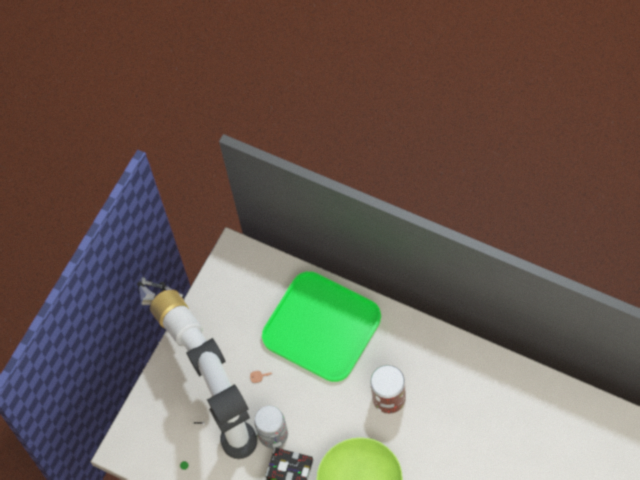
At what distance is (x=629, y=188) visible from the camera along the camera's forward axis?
4.68 m

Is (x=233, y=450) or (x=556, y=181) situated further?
(x=556, y=181)

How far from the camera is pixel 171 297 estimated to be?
3704 millimetres

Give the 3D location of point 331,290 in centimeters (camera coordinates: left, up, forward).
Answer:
(-2.6, -11.3, 384.5)

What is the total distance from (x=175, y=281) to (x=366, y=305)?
0.70 m

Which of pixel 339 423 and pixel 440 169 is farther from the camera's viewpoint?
pixel 440 169

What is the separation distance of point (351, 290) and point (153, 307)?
44.7 centimetres

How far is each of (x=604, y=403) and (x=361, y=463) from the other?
0.54 metres

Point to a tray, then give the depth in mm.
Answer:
[321,326], 3809 mm

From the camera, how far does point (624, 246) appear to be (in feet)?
15.12

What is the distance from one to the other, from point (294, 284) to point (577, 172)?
1.19 m

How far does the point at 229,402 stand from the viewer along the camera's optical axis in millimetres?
3427

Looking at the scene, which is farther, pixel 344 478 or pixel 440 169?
pixel 440 169

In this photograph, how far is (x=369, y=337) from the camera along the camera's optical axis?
3.78 m

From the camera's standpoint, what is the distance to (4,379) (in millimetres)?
3595

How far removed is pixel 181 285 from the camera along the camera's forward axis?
173.06 inches

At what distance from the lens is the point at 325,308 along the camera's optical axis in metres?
3.83

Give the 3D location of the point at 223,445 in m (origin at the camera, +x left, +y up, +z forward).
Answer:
(0.207, -0.440, 3.673)
